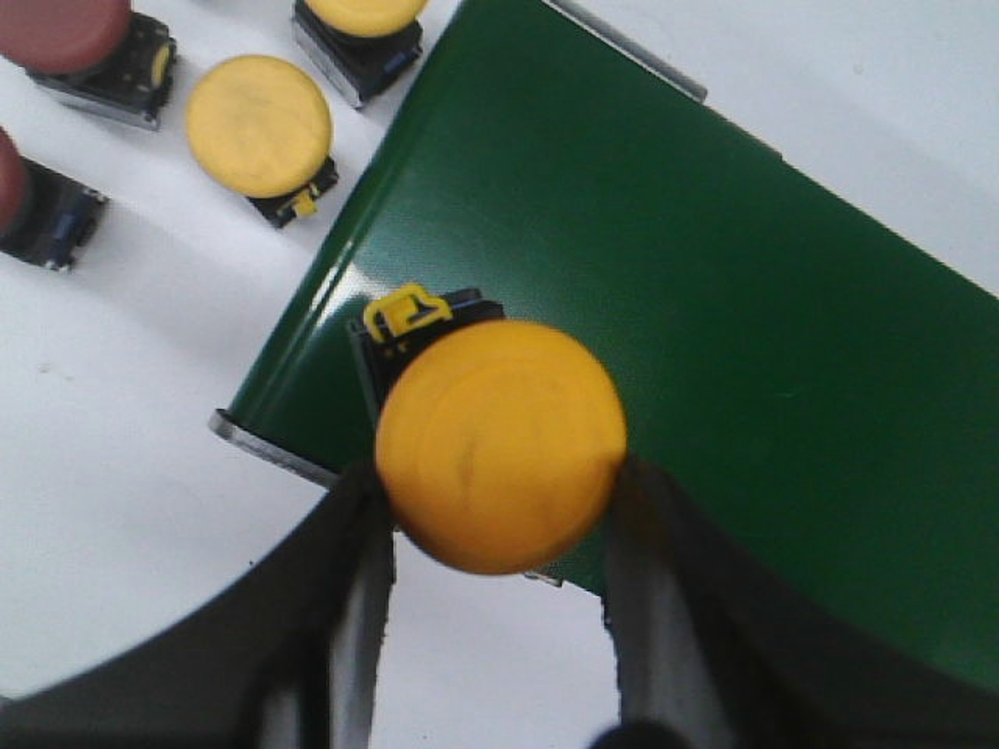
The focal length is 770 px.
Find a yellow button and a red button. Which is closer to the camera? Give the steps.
Yellow button: at (501, 440), depth ≈ 11.9 cm
Red button: at (53, 38), depth ≈ 19.5 cm
Depths: 11.9 < 19.5
Closer: yellow button
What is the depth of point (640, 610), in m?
0.10
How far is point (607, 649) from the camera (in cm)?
31.4
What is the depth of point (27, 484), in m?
0.27
